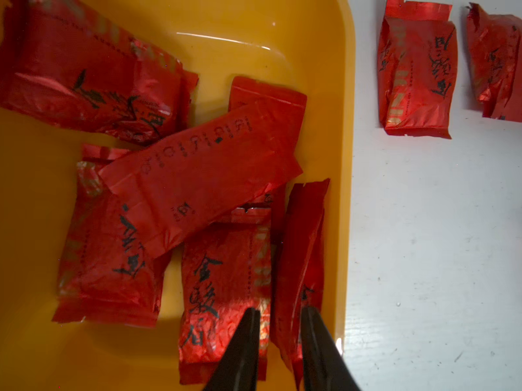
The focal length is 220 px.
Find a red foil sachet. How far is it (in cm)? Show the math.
Location: (417, 52)
Opposite edges: (377, 66), (456, 71)
Apparent size = √((456 − 377)² + (71 − 66)²) = 79 px
Actual size ≈ 6.0 cm
Depth = focal length × actual size / apparent size = 220 × 6.0 / 79 = 16.7 cm
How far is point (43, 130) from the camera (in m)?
0.110
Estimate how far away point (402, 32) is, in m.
0.172
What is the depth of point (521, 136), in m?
0.200
